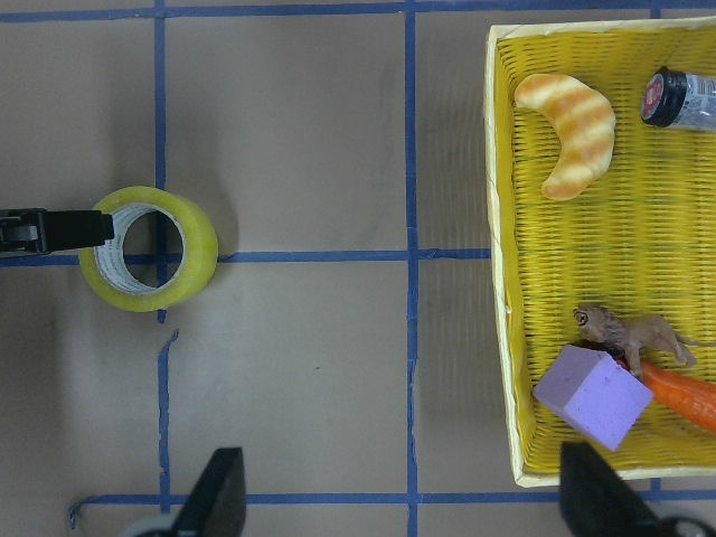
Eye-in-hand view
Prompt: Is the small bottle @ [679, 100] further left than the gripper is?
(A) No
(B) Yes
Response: (A)

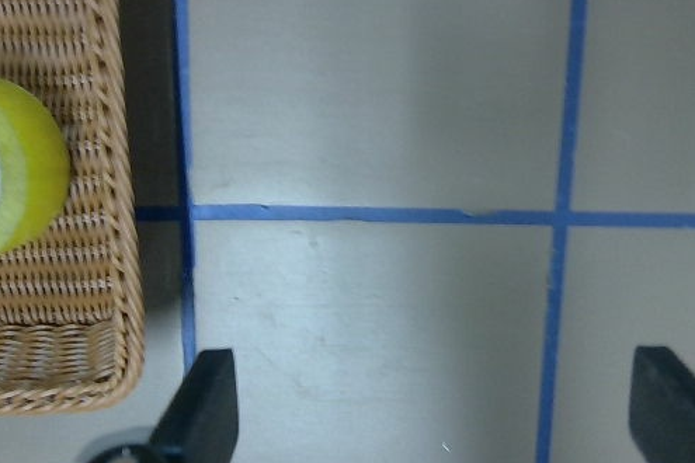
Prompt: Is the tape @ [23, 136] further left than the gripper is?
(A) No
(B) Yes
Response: (B)

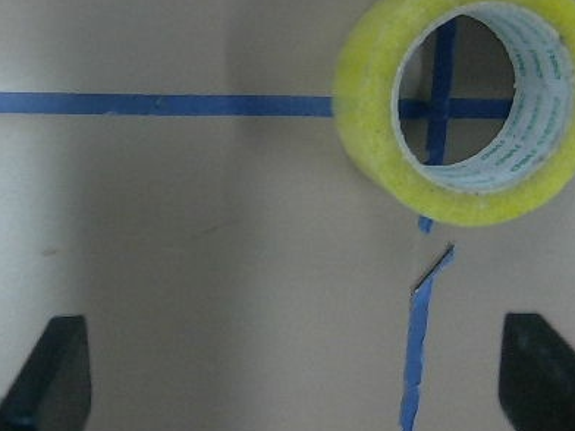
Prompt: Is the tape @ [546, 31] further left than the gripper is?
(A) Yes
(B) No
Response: (B)

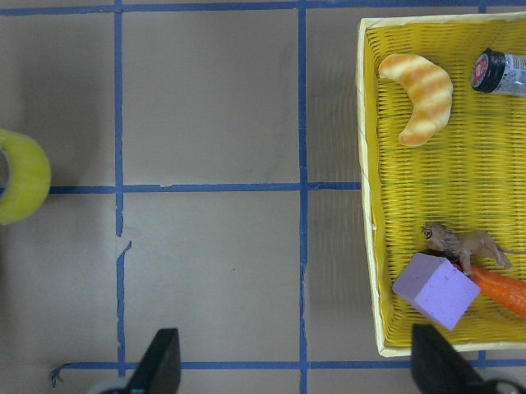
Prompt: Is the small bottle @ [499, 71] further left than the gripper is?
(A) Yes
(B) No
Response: (B)

